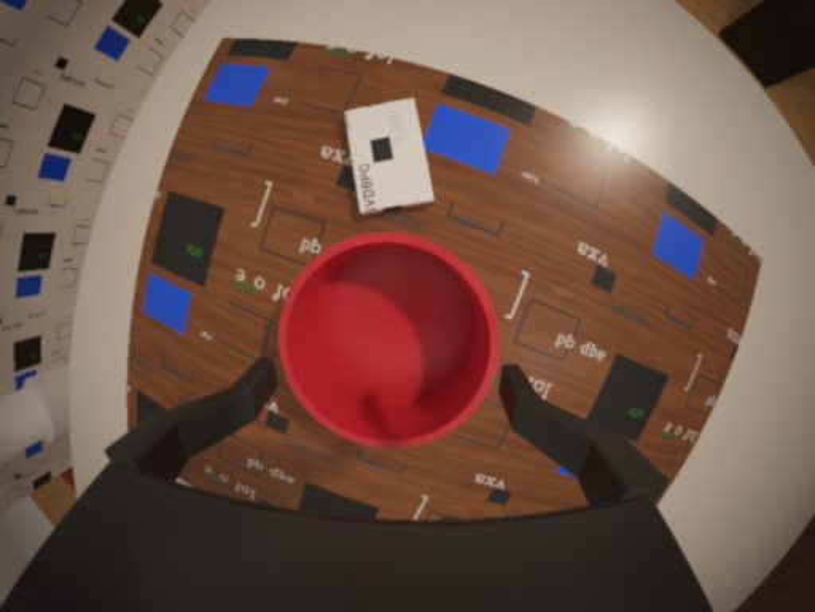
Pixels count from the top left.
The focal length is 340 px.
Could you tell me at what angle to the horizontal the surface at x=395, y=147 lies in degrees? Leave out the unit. 0
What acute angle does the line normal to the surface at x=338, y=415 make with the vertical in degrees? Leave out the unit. 89
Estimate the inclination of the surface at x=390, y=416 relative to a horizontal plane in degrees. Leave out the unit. 90
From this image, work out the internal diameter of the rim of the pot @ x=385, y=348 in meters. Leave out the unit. 0.102
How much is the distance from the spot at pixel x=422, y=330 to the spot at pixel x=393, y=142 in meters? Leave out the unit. 0.116
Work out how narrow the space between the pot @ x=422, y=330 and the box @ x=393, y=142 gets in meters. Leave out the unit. 0.017
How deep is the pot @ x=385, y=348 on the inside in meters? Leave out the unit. 0.045
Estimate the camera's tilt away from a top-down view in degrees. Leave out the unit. 8
